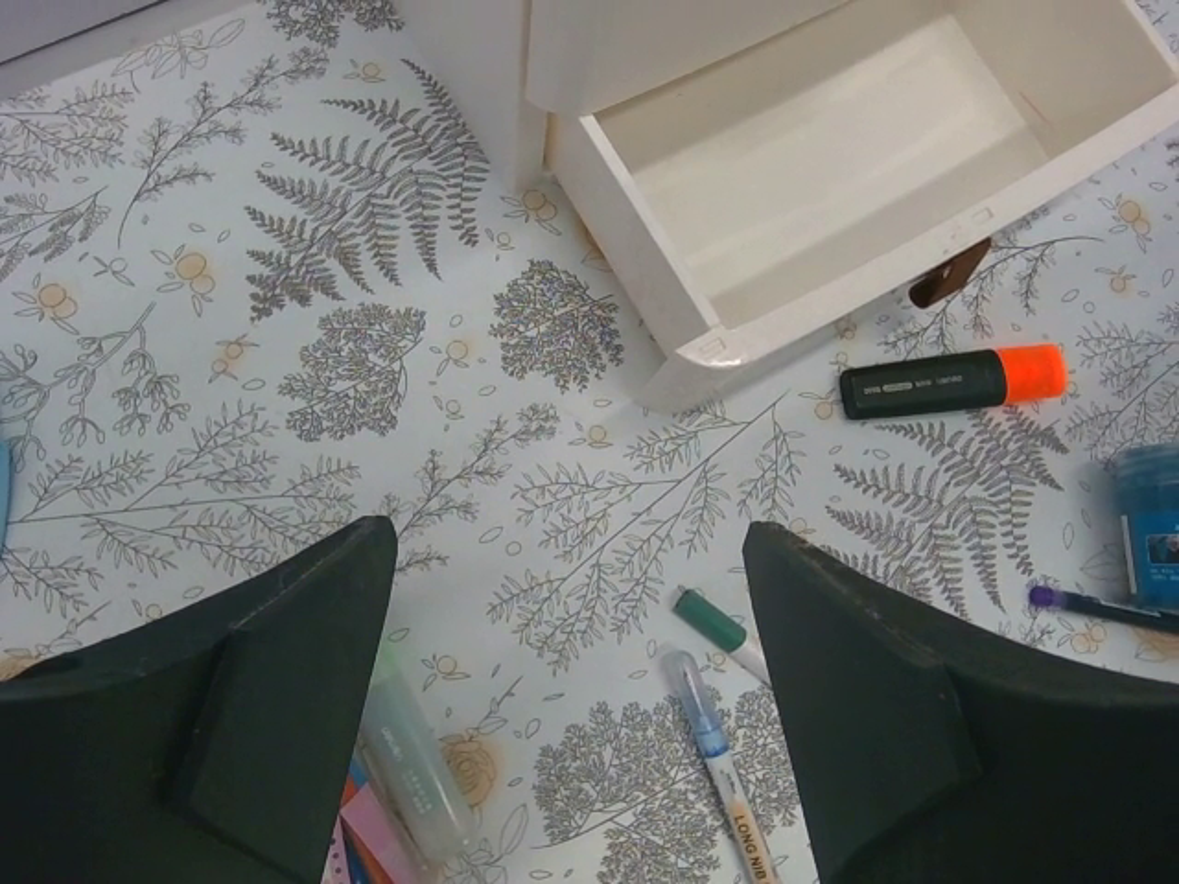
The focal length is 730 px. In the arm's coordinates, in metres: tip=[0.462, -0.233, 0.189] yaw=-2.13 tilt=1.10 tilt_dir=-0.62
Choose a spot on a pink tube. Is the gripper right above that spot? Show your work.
Pink tube: at (382, 840)
Spot straight below the gripper: (523, 573)
Offset right in the image ≈ -0.049 m
Offset up in the image ≈ -0.095 m
Image right, in the arm's axes = (cos(yaw), sin(yaw)) = (cos(-2.13), sin(-2.13)) = (-0.531, -0.848)
Image up, in the arm's axes = (-sin(yaw), cos(yaw)) = (0.848, -0.531)
Move = offset right × image right + offset up × image up = -0.049 × (-0.531, -0.848) + (-0.095) × (0.848, -0.531) = (-0.055, 0.092) m
Goal = tip + move = (0.462, -0.233) + (-0.055, 0.092) = (0.407, -0.141) m
Distance to move = √((-0.055)² + 0.092²) = 0.107 m
Lined up (within 0.02 m)? 0.107 ≥ 0.02, so no
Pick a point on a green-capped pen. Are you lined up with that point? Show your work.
Green-capped pen: at (710, 623)
Spot straight below the gripper: (523, 573)
Offset right in the image ≈ 0.080 m
Offset up in the image ≈ -0.020 m
Image right, in the arm's axes = (cos(yaw), sin(yaw)) = (cos(-2.13), sin(-2.13)) = (-0.531, -0.848)
Image up, in the arm's axes = (-sin(yaw), cos(yaw)) = (0.848, -0.531)
Move = offset right × image right + offset up × image up = 0.080 × (-0.531, -0.848) + (-0.020) × (0.848, -0.531) = (-0.059, -0.057) m
Goal = tip + move = (0.462, -0.233) + (-0.059, -0.057) = (0.403, -0.290) m
Distance to move = √((-0.059)² + (-0.057)²) = 0.082 m
Lined up (within 0.02 m)? 0.082 ≥ 0.02, so no
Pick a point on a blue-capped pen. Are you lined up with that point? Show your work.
Blue-capped pen: at (710, 719)
Spot straight below the gripper: (523, 573)
Offset right in the image ≈ 0.077 m
Offset up in the image ≈ -0.058 m
Image right, in the arm's axes = (cos(yaw), sin(yaw)) = (cos(-2.13), sin(-2.13)) = (-0.531, -0.848)
Image up, in the arm's axes = (-sin(yaw), cos(yaw)) = (0.848, -0.531)
Move = offset right × image right + offset up × image up = 0.077 × (-0.531, -0.848) + (-0.058) × (0.848, -0.531) = (-0.090, -0.034) m
Goal = tip + move = (0.462, -0.233) + (-0.090, -0.034) = (0.372, -0.267) m
Distance to move = √((-0.090)² + (-0.034)²) = 0.096 m
Lined up (within 0.02 m)? 0.096 ≥ 0.02, so no
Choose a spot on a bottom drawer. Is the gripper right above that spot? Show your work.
Bottom drawer: at (866, 166)
Spot straight below the gripper: (523, 573)
Offset right in the image ≈ 0.161 m
Offset up in the image ≈ 0.197 m
Image right, in the arm's axes = (cos(yaw), sin(yaw)) = (cos(-2.13), sin(-2.13)) = (-0.531, -0.848)
Image up, in the arm's axes = (-sin(yaw), cos(yaw)) = (0.848, -0.531)
Move = offset right × image right + offset up × image up = 0.161 × (-0.531, -0.848) + 0.197 × (0.848, -0.531) = (0.082, -0.241) m
Goal = tip + move = (0.462, -0.233) + (0.082, -0.241) = (0.544, -0.474) m
Distance to move = √(0.082² + (-0.241)²) = 0.255 m
Lined up (within 0.02 m)? 0.255 ≥ 0.02, so no
